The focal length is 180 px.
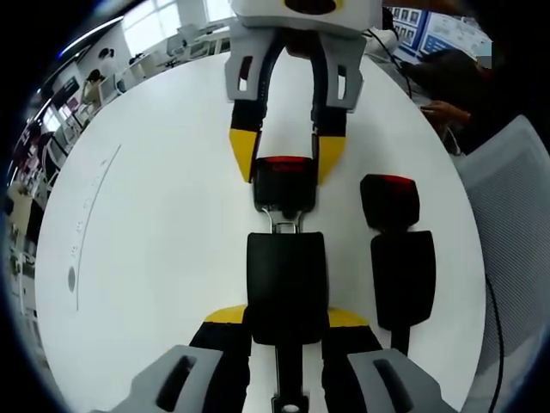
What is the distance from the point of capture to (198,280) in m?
0.13

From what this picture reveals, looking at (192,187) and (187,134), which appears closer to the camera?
(192,187)

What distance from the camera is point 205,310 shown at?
0.12 m

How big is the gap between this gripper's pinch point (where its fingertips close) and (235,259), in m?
0.06

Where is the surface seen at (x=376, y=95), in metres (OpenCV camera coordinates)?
(0.168, -0.227, 0.241)

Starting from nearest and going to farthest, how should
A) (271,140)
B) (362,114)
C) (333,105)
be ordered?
1. (333,105)
2. (271,140)
3. (362,114)

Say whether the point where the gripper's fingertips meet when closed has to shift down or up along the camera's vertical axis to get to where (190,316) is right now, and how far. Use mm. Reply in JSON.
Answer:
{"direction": "down", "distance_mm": 21}

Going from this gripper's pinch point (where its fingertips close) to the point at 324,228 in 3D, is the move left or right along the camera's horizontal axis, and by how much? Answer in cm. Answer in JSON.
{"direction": "right", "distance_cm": 3.0}

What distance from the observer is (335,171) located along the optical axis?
17.2 cm

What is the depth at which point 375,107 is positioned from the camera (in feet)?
0.73

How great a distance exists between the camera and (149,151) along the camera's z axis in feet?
0.64

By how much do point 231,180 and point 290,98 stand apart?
0.528 ft

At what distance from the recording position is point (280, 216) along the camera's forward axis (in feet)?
0.49

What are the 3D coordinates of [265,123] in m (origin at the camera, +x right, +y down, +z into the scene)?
(-0.022, -0.119, 0.200)

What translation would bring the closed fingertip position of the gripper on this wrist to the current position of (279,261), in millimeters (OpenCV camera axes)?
(-6, -33, -2)

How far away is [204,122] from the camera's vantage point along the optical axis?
0.678ft

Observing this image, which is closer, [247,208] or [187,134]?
[247,208]

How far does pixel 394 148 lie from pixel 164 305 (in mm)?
304

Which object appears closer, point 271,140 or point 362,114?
point 271,140

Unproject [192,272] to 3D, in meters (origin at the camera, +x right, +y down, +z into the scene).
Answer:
(-0.077, 0.044, 0.136)

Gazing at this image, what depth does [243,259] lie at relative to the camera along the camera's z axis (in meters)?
0.14

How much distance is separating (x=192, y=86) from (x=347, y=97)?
0.34 m

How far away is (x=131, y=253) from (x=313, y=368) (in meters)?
0.20

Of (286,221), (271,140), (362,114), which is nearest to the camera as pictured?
(286,221)

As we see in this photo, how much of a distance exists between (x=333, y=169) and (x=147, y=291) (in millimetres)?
218

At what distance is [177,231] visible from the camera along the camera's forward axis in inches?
5.88

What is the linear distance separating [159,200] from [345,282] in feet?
0.65
